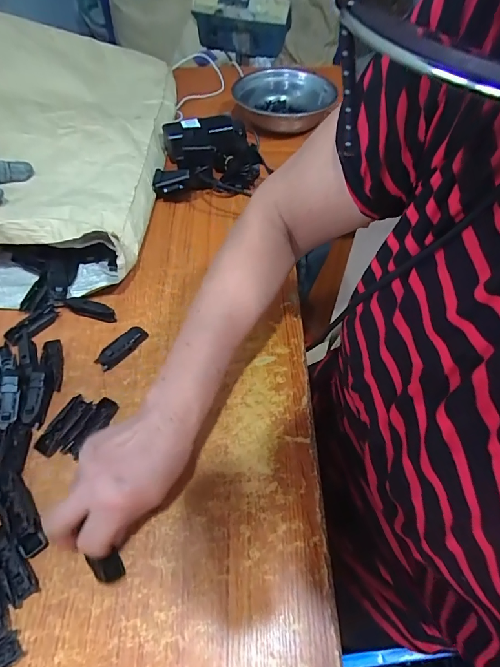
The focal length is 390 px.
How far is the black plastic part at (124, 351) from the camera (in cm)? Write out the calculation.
Endpoints: (99, 365), (144, 329)
Physical size ≈ 6.9 cm
Size in pixels = √((144 − 99)² + (365 − 329)²) = 58 px
Distance = focal length × physical size / size in pixels = 390 × 6.9 / 58 = 46.4 cm
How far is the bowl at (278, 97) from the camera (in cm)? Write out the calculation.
Endpoints: (231, 95), (338, 95)
Physical size ≈ 21.8 cm
Size in pixels = 338 − 231 = 107 px
Distance = focal length × physical size / size in pixels = 390 × 21.8 / 107 = 79.5 cm
